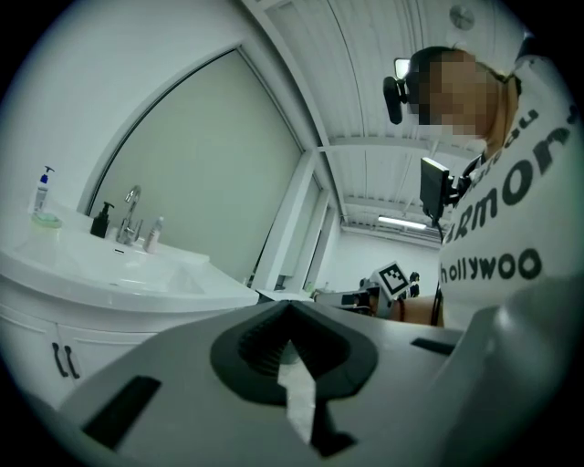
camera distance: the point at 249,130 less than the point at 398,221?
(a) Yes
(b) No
(a)
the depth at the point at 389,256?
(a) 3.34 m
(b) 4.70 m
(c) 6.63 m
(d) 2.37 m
(a)
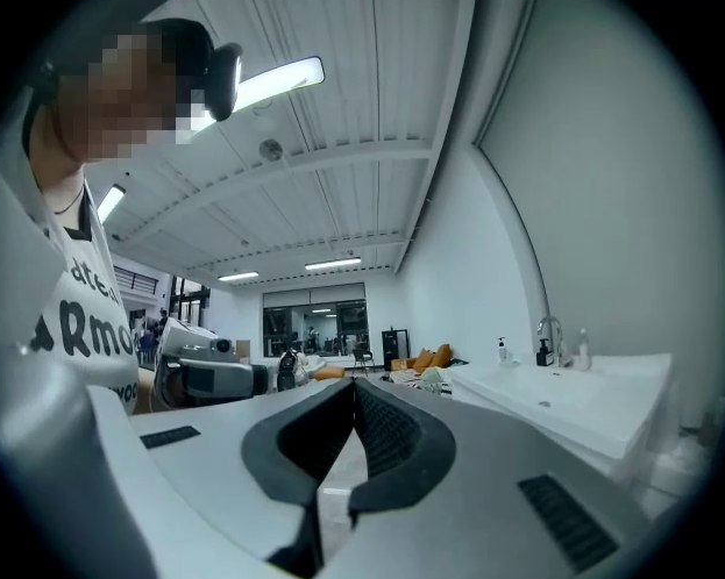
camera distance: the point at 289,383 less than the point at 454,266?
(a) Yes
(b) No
(b)
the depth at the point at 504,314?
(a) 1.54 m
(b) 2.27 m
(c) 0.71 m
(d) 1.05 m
(d)
